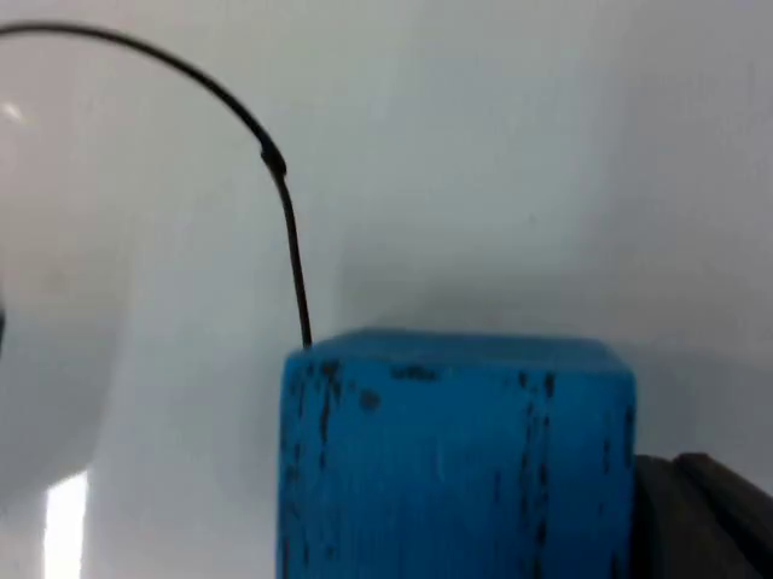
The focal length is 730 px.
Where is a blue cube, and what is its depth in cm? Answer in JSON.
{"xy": [465, 457], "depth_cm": 9.8}
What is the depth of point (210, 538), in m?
0.160
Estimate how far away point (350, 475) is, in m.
0.102
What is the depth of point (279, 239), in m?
0.156
